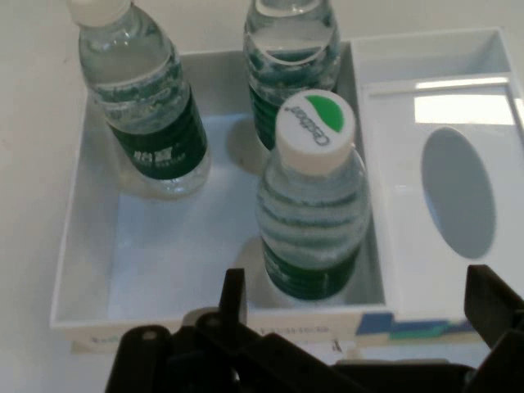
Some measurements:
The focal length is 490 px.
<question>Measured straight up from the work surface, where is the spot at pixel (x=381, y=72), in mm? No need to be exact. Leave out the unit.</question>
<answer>45</answer>
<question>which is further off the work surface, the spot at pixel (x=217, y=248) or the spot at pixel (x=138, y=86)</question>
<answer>spot at pixel (x=138, y=86)</answer>
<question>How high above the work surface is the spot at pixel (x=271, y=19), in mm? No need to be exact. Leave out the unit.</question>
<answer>155</answer>
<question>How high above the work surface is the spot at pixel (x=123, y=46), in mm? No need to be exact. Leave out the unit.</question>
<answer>159</answer>
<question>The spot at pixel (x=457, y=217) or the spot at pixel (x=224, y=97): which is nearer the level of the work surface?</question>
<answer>spot at pixel (x=224, y=97)</answer>
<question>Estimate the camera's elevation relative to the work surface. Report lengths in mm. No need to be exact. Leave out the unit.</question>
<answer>357</answer>
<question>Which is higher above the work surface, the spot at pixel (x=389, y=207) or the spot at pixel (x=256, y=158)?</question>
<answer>spot at pixel (x=389, y=207)</answer>
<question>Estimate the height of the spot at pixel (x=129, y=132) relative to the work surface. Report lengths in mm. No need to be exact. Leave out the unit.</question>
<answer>100</answer>
